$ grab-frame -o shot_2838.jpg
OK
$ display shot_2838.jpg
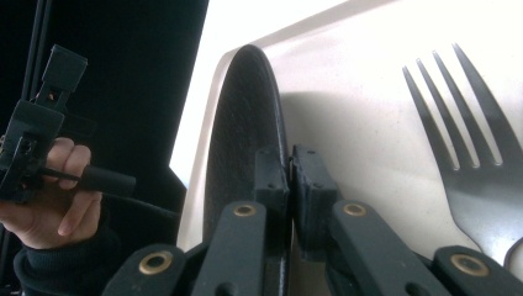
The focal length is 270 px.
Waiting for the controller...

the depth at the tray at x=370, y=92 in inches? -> 5 inches
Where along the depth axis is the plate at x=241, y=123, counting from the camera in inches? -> 8 inches
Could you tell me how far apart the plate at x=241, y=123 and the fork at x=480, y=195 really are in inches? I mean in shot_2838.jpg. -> 6 inches
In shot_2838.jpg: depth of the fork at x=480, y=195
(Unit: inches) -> 3 inches
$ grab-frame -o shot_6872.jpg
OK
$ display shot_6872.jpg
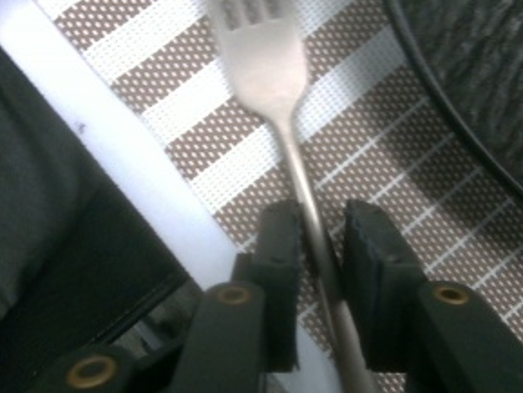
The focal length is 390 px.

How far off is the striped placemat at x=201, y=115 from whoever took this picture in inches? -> 4 inches
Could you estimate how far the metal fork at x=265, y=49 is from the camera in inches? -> 4 inches
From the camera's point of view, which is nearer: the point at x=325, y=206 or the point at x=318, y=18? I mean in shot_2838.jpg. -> the point at x=325, y=206
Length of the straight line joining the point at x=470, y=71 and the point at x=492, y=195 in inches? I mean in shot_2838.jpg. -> 2 inches
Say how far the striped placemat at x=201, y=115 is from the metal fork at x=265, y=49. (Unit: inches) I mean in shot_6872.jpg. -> 1 inch
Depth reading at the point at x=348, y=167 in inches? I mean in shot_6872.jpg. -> 4 inches
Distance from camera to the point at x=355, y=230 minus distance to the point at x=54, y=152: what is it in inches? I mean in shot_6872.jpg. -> -6 inches
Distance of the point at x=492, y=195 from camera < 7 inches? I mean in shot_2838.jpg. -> yes
